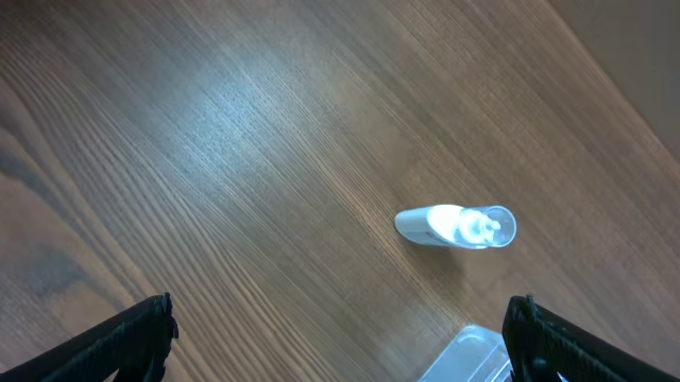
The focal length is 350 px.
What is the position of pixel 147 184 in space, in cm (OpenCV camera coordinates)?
(-18.8, -0.7, 33.3)

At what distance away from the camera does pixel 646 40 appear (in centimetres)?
47.0

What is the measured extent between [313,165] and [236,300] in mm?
156

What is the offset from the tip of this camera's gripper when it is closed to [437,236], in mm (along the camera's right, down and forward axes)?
(83, 4, 198)

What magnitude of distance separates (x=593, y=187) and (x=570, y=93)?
122mm

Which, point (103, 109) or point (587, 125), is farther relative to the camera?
point (587, 125)

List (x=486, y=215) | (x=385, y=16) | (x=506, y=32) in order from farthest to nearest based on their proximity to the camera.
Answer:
(x=506, y=32) → (x=385, y=16) → (x=486, y=215)

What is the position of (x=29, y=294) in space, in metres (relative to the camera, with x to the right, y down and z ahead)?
(-0.280, 0.093, 0.306)

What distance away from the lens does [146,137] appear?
338mm

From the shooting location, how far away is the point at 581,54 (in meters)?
0.448

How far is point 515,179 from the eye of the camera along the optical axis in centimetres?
40.9

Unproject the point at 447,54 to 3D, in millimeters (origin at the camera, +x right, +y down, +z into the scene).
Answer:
(128, -164, 412)

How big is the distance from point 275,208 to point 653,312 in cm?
47.8

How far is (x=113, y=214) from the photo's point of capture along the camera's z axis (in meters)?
0.325

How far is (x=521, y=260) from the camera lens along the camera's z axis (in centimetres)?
39.7

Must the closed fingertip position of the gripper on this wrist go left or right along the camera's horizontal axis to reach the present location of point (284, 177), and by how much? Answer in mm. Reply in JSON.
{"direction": "left", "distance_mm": 58}

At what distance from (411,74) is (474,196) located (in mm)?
159

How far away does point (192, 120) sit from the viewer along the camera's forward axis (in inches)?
13.69

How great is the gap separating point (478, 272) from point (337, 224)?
169 mm

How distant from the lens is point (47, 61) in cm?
33.0

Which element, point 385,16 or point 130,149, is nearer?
point 130,149

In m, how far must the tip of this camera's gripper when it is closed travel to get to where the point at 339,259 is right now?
0.266

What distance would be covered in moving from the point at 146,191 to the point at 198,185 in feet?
0.159

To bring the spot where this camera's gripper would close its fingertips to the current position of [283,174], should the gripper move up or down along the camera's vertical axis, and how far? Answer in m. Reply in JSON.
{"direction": "up", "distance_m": 0.051}

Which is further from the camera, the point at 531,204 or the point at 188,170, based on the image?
the point at 531,204

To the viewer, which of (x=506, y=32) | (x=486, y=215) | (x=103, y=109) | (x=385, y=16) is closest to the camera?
(x=486, y=215)

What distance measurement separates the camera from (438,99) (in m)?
0.403
